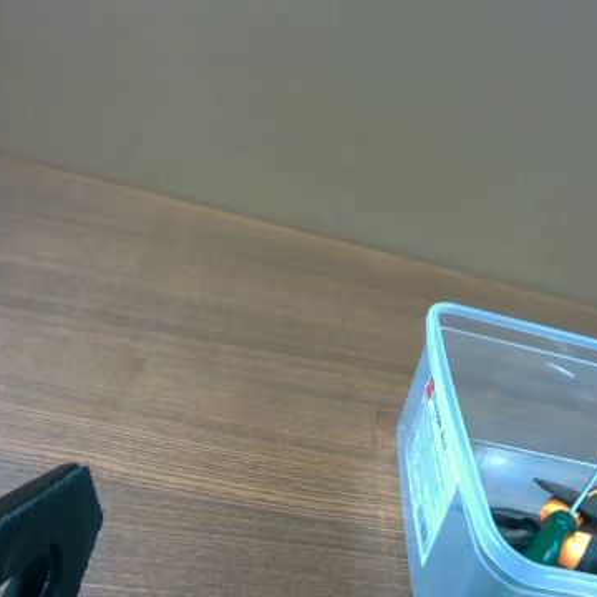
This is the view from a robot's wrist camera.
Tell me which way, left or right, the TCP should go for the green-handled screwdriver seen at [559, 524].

right

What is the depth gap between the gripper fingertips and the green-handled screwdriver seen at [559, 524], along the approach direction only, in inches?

5.8

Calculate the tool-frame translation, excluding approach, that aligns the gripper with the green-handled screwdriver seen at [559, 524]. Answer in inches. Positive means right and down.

4.6, 7.0

